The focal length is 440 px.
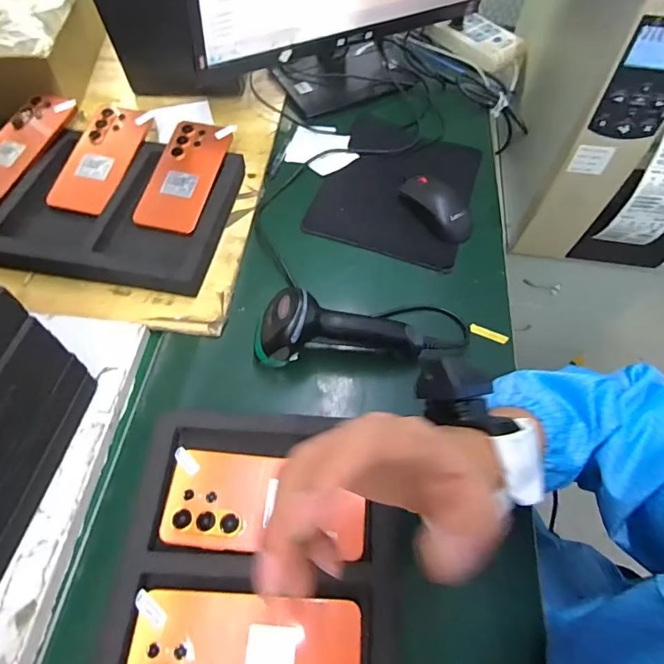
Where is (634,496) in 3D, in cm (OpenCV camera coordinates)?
(20.6, 11.2, 30.1)

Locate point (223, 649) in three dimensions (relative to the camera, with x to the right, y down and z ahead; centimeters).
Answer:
(-8.2, 23.9, 33.2)

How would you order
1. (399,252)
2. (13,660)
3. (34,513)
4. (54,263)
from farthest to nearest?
(399,252) → (54,263) → (34,513) → (13,660)

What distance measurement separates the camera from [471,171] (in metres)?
0.640

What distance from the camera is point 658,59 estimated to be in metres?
0.480

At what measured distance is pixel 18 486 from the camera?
1.145ft

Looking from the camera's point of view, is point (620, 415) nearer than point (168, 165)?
Yes

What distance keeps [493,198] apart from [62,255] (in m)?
0.553

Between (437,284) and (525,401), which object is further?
(437,284)

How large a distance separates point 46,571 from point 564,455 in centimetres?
41.5

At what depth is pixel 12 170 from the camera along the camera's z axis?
1.791 feet

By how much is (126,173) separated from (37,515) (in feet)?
1.330

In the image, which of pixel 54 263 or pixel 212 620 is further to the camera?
pixel 54 263

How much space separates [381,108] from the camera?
0.702 m

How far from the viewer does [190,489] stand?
384 millimetres

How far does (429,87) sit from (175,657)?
0.822 meters

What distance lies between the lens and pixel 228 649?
13.10 inches

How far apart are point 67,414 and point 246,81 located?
1.840 ft

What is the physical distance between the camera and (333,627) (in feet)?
1.120

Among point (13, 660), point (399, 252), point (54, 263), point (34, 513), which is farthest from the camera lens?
point (399, 252)

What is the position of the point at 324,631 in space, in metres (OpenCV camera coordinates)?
(-0.006, 0.231, 0.340)

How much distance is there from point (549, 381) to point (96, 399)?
16.16 inches

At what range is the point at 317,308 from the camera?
0.431 metres
